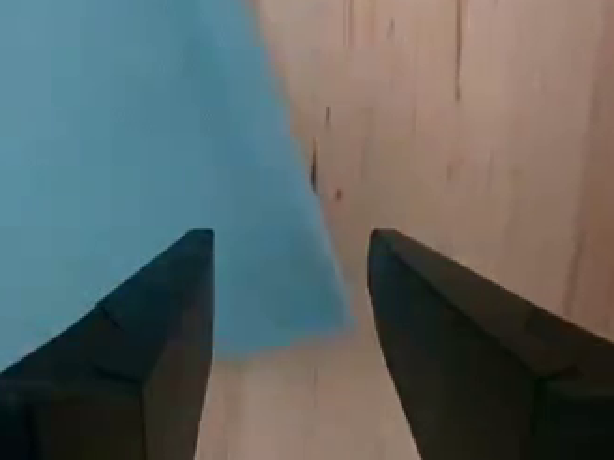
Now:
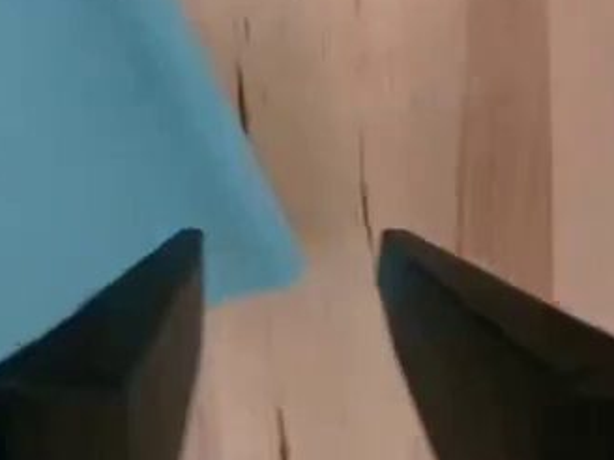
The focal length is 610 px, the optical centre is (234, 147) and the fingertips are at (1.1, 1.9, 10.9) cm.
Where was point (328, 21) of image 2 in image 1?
[422, 111]
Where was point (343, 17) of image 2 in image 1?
[440, 108]
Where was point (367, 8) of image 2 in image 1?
[468, 101]
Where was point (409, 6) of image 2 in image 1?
[518, 107]
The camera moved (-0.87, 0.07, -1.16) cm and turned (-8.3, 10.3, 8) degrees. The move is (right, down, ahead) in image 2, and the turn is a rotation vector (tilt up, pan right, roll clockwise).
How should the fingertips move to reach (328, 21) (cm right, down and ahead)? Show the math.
Match in image 1: (422, 111)
Lens distortion: small
Without the rotation = (422, 111) rotated by (8.3, -10.3, -8) degrees = (297, 6)
Shift in x = 297 - 328 = -31 px
Pixels from centre = 297 - 234 = 63 px
Depth = (focal length * move right - pixels from centre * move ahead) / shift = (610 * (-0.87) - 63 * (-1.16)) / (-31) = (-530.7 - (-73.08)) / (-31) = -457.62 / (-31) = 14.8 cm
Right of the camera = (x - centre x) * depth / focal length = (328 - 234) * 14.8 / 610 = 2.3 cm
Down from the camera = (y - centre y) * depth / focal length = (21 - 147) * 14.8 / 610 = -3.1 cm
Offset = (right, down, depth) - fingertips = (2.3, -3.1, 14.8) - (1.1, 1.9, 10.9) = (1.2, -5.0, 3.9) cm
Between the fingers? no
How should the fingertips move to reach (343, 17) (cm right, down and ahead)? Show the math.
Match in image 1: (440, 108)
Lens distortion: small
Without the rotation = (440, 108) rotated by (8.3, -10.3, -8) degrees = (314, 1)
Shift in x = 314 - 343 = -29 px
Pixels from centre = 314 - 234 = 80 px
Depth = (focal length * move right - pixels from centre * move ahead) / shift = (610 * (-0.87) - 80 * (-1.16)) / (-29) = (-530.7 - (-92.8)) / (-29) = -437.9 / (-29) = 15.1 cm
Right of the camera = (x - centre x) * depth / focal length = (343 - 234) * 15.1 / 610 = 2.7 cm
Down from the camera = (y - centre y) * depth / focal length = (17 - 147) * 15.1 / 610 = -3.2 cm
Offset = (right, down, depth) - fingertips = (2.7, -3.2, 15.1) - (1.1, 1.9, 10.9) = (1.6, -5.1, 4.2) cm
Between the fingers? no
